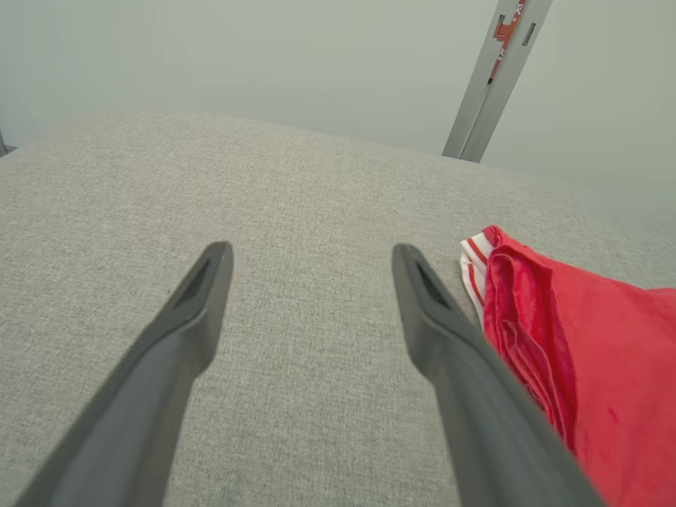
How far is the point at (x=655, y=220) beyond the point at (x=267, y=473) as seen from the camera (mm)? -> 258 millimeters
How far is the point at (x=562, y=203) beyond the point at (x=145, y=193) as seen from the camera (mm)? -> 117 millimeters
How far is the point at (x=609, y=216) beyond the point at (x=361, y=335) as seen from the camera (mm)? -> 179 millimeters
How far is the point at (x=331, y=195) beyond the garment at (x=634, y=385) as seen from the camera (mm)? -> 135 millimeters
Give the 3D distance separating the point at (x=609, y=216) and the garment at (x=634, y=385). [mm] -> 263 millimeters
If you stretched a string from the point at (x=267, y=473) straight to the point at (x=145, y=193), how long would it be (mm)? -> 220 millimeters
